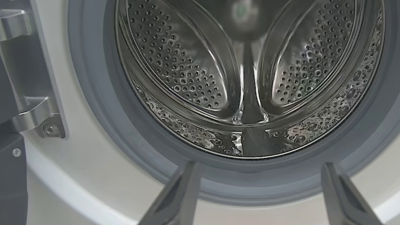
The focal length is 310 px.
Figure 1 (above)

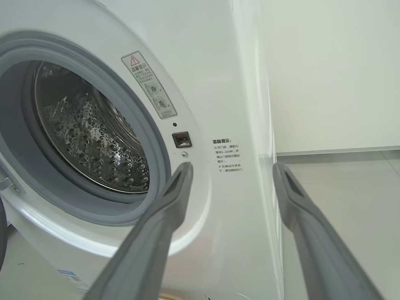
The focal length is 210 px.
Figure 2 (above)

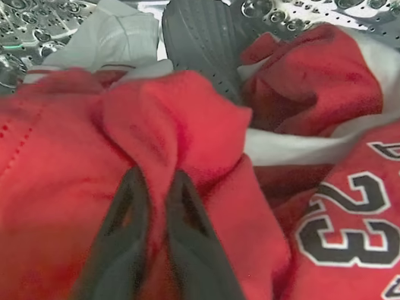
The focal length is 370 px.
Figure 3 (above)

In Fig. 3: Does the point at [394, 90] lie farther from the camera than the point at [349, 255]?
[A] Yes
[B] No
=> [A] Yes
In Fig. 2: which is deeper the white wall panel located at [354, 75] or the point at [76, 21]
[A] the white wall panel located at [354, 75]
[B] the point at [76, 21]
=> [A] the white wall panel located at [354, 75]
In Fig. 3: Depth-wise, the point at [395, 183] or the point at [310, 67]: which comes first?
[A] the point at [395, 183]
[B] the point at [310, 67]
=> [A] the point at [395, 183]
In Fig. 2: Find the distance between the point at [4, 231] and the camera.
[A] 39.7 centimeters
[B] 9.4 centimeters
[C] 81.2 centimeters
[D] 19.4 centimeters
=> [A] 39.7 centimeters
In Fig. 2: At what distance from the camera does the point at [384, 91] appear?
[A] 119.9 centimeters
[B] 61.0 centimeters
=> [B] 61.0 centimeters
